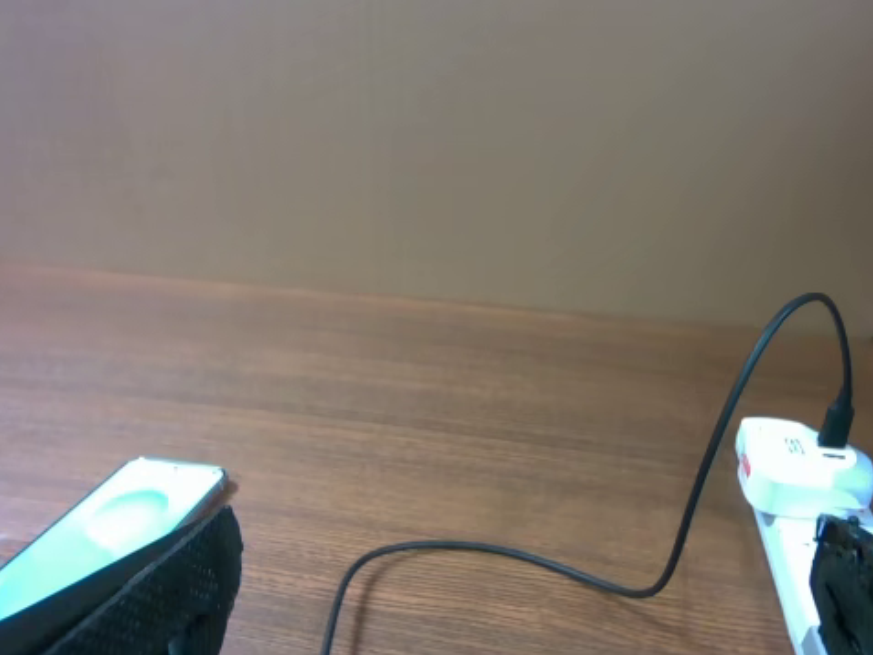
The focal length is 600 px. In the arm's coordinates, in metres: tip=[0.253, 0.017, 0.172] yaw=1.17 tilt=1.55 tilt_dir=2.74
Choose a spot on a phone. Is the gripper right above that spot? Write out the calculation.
Phone: pixel (158, 493)
Where the gripper would land: below the image
Gap right in the image ≈ -0.213 m
Gap up in the image ≈ 0.204 m
Image right, in the arm's axes = (cos(yaw), sin(yaw)) = (cos(1.17), sin(1.17)) = (0.390, 0.921)
Image up, in the arm's axes = (-sin(yaw), cos(yaw)) = (-0.921, 0.390)
Move = gap right × image right + gap up × image up = -0.213 × (0.390, 0.921) + 0.204 × (-0.921, 0.390) = (-0.271, -0.117) m
Goal = tip + move = (0.253, 0.017) + (-0.271, -0.117) = (-0.018, -0.100) m
Distance to move = √((-0.271)² + (-0.117)²) = 0.295 m
Lined up (within 0.02 m)? 0.295 ≥ 0.02, so no
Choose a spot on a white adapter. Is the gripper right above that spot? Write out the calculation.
White adapter: pixel (804, 482)
Where the gripper would land: below the image
Gap right in the image ≈ 0.161 m
Gap up in the image ≈ 0.189 m
Image right, in the arm's axes = (cos(yaw), sin(yaw)) = (cos(1.17), sin(1.17)) = (0.390, 0.921)
Image up, in the arm's axes = (-sin(yaw), cos(yaw)) = (-0.921, 0.390)
Move = gap right × image right + gap up × image up = 0.161 × (0.390, 0.921) + 0.189 × (-0.921, 0.390) = (-0.111, 0.222) m
Goal = tip + move = (0.253, 0.017) + (-0.111, 0.222) = (0.142, 0.239) m
Distance to move = √((-0.111)² + 0.222²) = 0.248 m
Lined up (within 0.02 m)? 0.248 ≥ 0.02, so no
